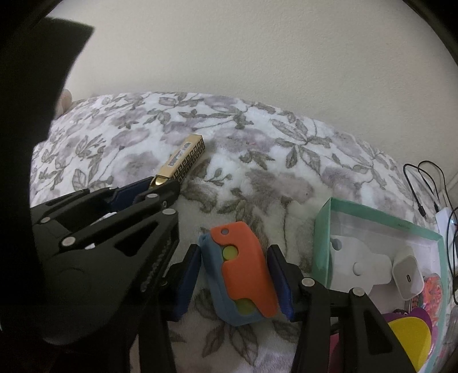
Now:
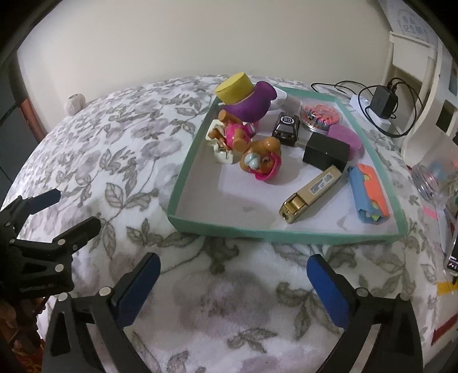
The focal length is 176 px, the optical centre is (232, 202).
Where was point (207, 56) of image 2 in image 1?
[262, 66]
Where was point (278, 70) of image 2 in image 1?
[364, 125]
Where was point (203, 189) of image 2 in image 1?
out of view
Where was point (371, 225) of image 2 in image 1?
out of view
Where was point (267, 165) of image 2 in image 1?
out of view
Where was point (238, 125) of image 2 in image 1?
out of view
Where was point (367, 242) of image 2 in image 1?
out of view
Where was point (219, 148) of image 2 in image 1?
out of view
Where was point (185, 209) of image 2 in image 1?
out of view
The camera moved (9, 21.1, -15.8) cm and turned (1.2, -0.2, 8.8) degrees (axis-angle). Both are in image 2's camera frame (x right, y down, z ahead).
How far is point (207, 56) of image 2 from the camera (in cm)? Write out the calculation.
Same point in image 1: (262, 66)
Lens distortion: too large to triangulate
Depth: about 39.7 cm
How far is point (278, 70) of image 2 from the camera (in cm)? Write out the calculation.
Same point in image 1: (364, 125)
Lens distortion: too large to triangulate
Depth: about 40.1 cm
